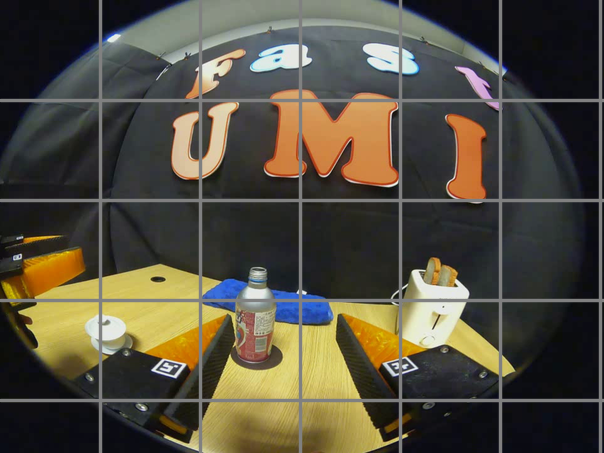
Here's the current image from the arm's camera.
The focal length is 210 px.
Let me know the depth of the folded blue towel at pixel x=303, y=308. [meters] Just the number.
0.404

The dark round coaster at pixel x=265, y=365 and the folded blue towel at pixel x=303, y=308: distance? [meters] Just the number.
0.175

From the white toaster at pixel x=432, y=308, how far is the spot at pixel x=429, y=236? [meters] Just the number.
0.222

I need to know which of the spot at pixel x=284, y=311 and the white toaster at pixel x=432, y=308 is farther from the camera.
spot at pixel x=284, y=311

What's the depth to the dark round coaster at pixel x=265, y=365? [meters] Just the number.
0.246

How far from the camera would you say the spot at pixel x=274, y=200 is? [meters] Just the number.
0.500

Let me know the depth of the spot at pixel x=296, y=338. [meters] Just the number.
0.337

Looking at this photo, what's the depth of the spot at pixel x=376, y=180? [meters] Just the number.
0.431

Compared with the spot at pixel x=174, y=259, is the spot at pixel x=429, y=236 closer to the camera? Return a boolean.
True

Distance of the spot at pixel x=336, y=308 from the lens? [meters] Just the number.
0.474

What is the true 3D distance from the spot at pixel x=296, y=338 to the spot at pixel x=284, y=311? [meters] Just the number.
0.080

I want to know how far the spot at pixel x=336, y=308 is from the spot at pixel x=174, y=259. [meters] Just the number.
0.558

